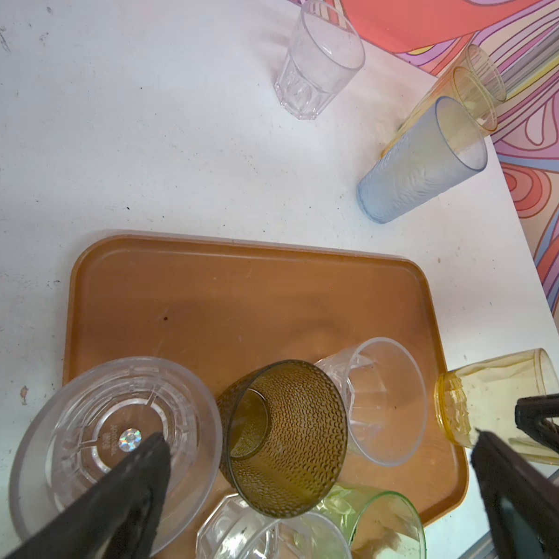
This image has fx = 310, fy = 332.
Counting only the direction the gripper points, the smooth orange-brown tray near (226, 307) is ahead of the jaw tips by 177 millimeters.
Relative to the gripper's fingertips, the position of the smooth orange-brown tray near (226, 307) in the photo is higher.
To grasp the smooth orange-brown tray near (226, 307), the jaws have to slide left.
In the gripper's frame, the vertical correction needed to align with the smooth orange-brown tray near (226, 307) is 62 millimeters down.
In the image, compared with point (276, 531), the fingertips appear higher.
